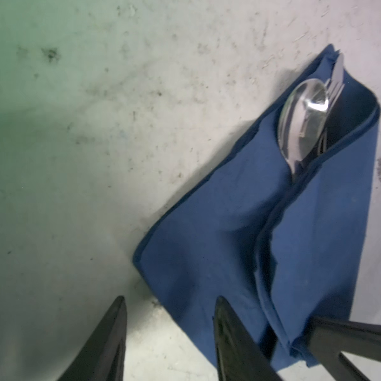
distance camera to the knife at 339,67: 16.2 centimetres
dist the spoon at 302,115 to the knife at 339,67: 6.1 centimetres
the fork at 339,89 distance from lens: 16.2 centimetres
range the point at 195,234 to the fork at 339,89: 14.4 centimetres
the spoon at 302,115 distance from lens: 13.6 centimetres
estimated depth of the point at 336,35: 16.8 centimetres
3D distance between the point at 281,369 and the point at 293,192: 10.5 centimetres
